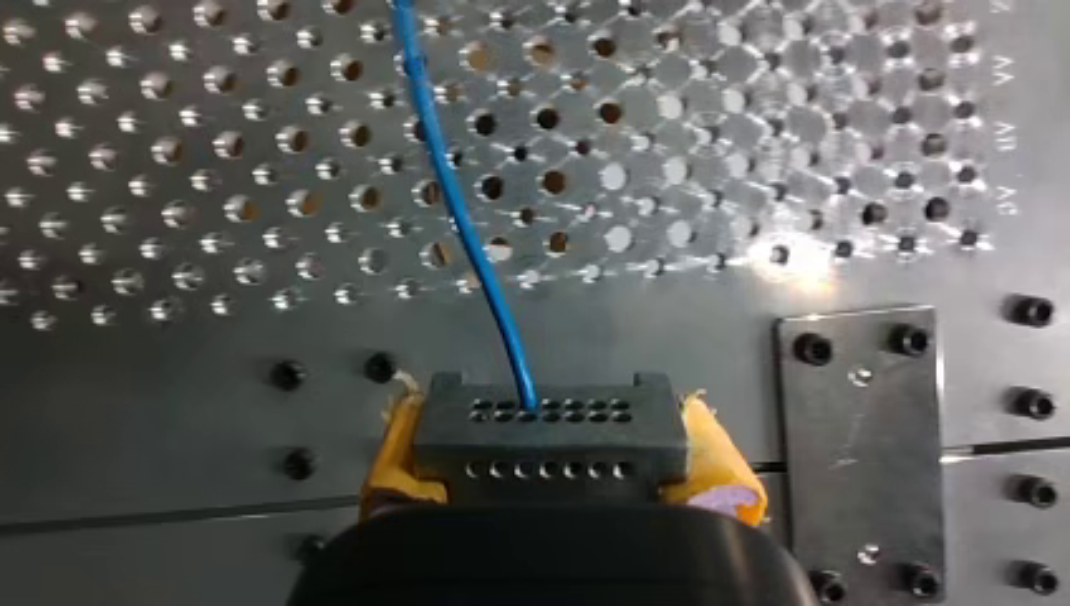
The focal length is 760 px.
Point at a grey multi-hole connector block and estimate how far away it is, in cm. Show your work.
Position in the image: (589, 448)
Opposite edges: (415, 438), (685, 438)
Span in the image = 685 - 415 = 270 px
True span: about 4.0 cm
Distance from the camera = focal length * true span / span in the image = 760 * 4.0 / 270 = 11.3 cm
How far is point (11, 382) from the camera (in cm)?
25.2
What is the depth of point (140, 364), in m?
0.250
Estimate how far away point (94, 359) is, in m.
0.250
